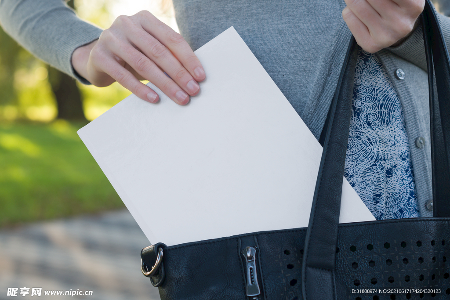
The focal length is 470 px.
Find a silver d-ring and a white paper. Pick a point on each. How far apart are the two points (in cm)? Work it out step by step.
Silver d-ring: pixel (154, 266), depth: about 49.8 cm
White paper: pixel (215, 155), depth: about 53.1 cm
Difference across the image: about 13.3 cm
Depth difference = 53.1 - 49.8 = 3.3 cm
Distance = sqrt(difference across the image^2 + depth difference^2) = sqrt(13.3^2 + 3.3^2) = 13.7 cm
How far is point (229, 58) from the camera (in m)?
0.55
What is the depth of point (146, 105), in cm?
55.1
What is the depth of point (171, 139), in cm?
53.6
